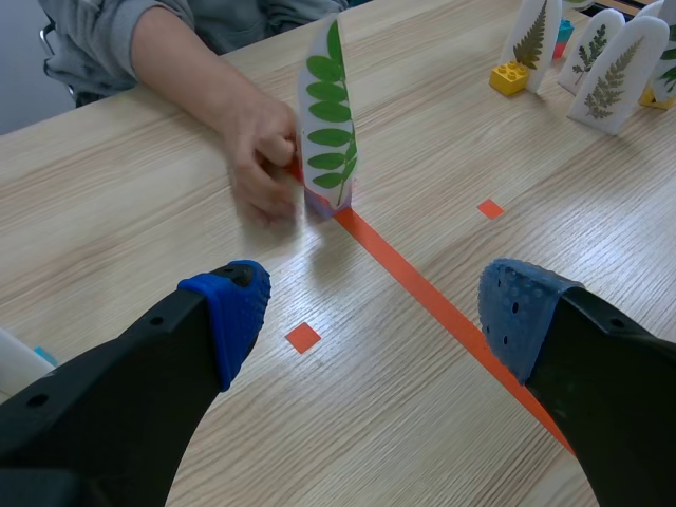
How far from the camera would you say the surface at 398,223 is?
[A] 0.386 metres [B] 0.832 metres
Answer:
[A]
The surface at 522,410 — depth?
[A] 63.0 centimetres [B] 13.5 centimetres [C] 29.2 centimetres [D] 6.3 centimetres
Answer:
[C]
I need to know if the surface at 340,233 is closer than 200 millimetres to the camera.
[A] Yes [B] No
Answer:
[B]
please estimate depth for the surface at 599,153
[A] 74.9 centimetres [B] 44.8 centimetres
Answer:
[B]
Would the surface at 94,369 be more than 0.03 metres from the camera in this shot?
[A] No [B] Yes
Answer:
[B]
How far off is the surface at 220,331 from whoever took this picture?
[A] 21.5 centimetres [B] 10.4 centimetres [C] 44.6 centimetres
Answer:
[B]
